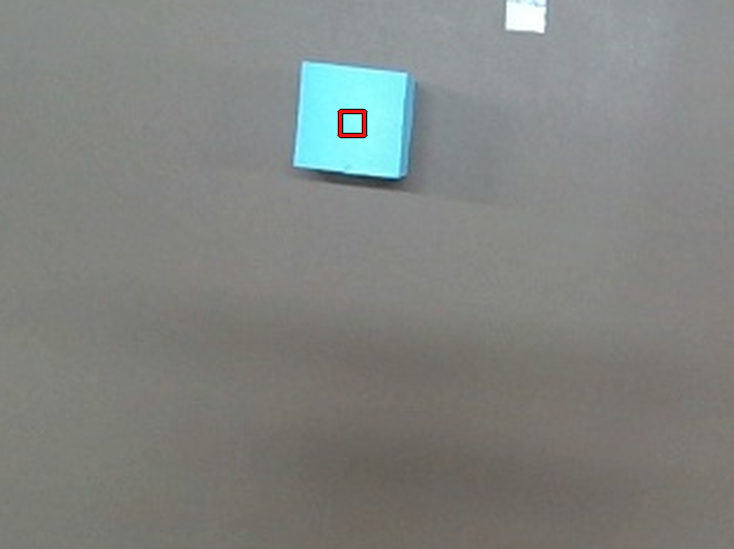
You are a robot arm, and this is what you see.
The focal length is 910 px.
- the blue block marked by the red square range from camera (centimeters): 54
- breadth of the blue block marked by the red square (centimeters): 7
